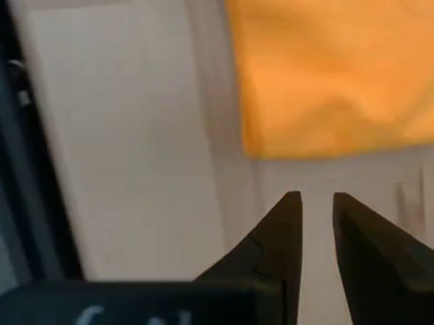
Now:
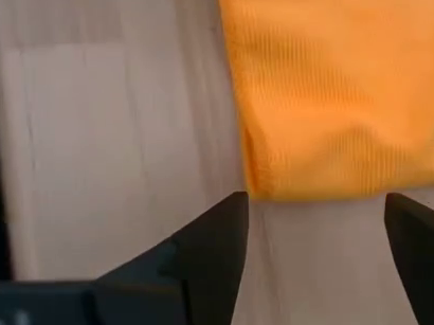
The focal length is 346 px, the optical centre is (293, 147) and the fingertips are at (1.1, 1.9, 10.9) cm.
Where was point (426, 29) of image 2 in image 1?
out of view
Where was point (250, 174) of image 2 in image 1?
[246, 132]
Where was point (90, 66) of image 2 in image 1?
[103, 24]
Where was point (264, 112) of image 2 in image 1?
[260, 79]
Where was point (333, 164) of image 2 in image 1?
[318, 128]
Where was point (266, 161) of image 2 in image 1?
[259, 124]
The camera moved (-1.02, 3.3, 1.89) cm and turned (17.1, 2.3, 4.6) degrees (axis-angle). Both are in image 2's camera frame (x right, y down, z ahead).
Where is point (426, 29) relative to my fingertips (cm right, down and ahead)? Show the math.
Same point in image 1: out of view, so can't triangulate
Depth: about 17.4 cm
Right of the camera = (x - centre x) * depth / focal length = (426 - 293) * 17.4 / 346 = 6.7 cm
Down from the camera = (y - centre y) * depth / focal length = (29 - 147) * 17.4 / 346 = -5.9 cm
From the fingertips = (right, down, depth) - fingertips = (6.7, -5.9, 17.4) - (1.1, 1.9, 10.9) = (5.6, -7.8, 6.5) cm
Would closing now pinch that exact spot? no
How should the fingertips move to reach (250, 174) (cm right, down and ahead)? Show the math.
Same point in image 1: (246, 132)
Lens distortion: small
With the camera's turn undone = (246, 132) rotated by (-17.1, -2.3, -4.6) degrees = (233, 242)
Disparity in y = 242 - 174 = 68 px
Pixels from centre = 242 - 147 = 95 px
Depth = (focal length * move down - pixels from centre * move ahead) / disparity = (346 * 3.3 - 95 * 1.89) / 68 = (1141.8 - 179.55) / 68 = 962.25 / 68 = 14.2 cm
Right of the camera = (x - centre x) * depth / focal length = (250 - 293) * 14.2 / 346 = -1.8 cm
Down from the camera = (y - centre y) * depth / focal length = (174 - 147) * 14.2 / 346 = 1.1 cm
From the fingertips = (right, down, depth) - fingertips = (-1.8, 1.1, 14.2) - (1.1, 1.9, 10.9) = (-2.9, -0.8, 3.3) cm
Would closing now pinch that exact spot? no
